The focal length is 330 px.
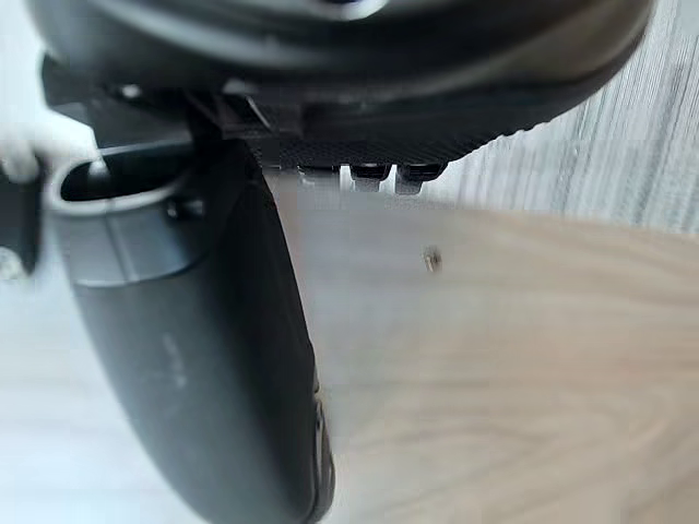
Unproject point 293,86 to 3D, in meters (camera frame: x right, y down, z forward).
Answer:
(-0.009, -0.025, 0.046)

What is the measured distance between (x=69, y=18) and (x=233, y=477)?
72 mm

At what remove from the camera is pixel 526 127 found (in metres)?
0.064

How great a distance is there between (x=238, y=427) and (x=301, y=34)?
60 millimetres

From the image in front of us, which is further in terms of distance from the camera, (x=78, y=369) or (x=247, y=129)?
(x=78, y=369)

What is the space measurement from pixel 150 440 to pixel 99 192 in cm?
4.1

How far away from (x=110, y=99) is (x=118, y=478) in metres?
0.105

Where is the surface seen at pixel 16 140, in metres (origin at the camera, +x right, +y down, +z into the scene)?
(-0.075, -0.028, 0.072)

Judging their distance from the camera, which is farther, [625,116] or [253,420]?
[625,116]

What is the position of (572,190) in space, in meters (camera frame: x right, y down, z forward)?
(0.093, -0.032, 0.141)

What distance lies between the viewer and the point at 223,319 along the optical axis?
5.0 cm

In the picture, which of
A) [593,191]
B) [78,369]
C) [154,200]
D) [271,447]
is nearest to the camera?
[154,200]

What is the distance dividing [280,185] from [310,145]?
3.5cm

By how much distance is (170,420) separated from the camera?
0.052 metres

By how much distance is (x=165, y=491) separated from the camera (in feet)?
0.325

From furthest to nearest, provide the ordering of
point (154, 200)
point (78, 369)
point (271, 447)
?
point (78, 369) > point (271, 447) > point (154, 200)

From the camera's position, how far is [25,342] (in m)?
0.083

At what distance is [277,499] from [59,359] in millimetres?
69

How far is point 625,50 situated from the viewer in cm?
5.5

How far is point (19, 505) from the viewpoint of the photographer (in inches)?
3.43

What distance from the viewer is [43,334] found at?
0.084 m

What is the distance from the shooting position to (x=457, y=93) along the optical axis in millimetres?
49

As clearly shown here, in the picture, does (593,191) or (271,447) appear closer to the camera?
(271,447)
